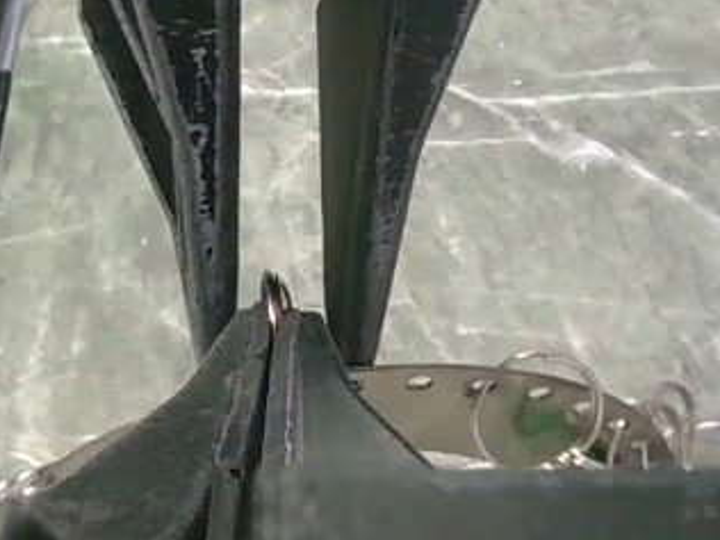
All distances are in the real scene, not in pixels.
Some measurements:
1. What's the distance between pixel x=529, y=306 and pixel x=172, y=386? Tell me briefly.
The distance separating pixel x=529, y=306 and pixel x=172, y=386 is roughly 133 millimeters.
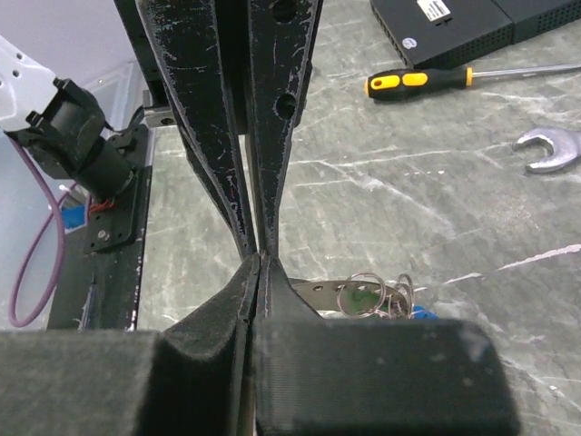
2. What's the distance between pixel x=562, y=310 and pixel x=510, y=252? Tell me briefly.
The distance separating pixel x=562, y=310 and pixel x=510, y=252 is roughly 51 millimeters.
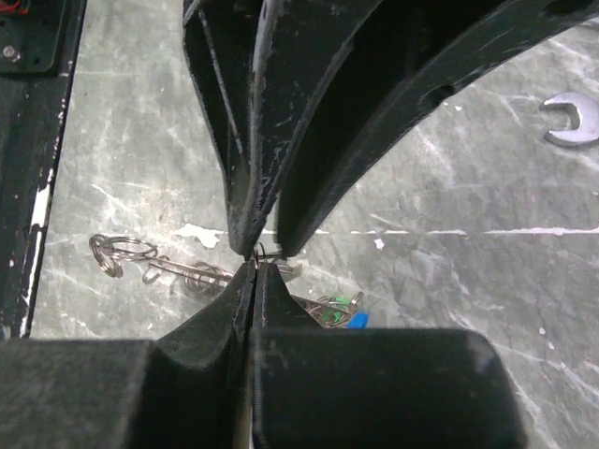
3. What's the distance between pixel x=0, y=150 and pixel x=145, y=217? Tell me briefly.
The distance separating pixel x=0, y=150 and pixel x=145, y=217 is roughly 143 millimeters.
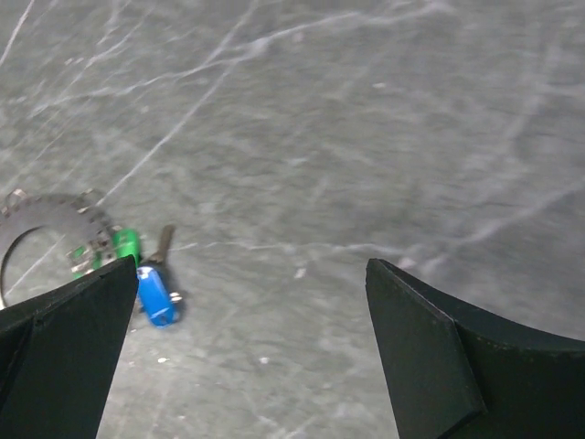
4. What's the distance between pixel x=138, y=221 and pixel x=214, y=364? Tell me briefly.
The distance separating pixel x=138, y=221 and pixel x=214, y=364 is roughly 127 millimeters.
